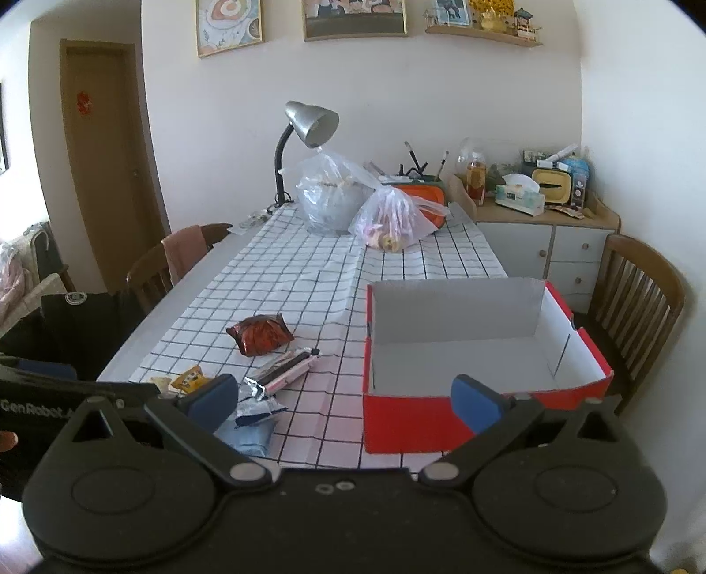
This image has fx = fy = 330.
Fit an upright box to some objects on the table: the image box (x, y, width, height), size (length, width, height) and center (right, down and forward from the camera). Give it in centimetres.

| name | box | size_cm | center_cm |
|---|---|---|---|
| silver snack package | [244, 347, 75, 54] | [12.0, 4.5, 3.2] | [-9.4, 11.8, 44.3] |

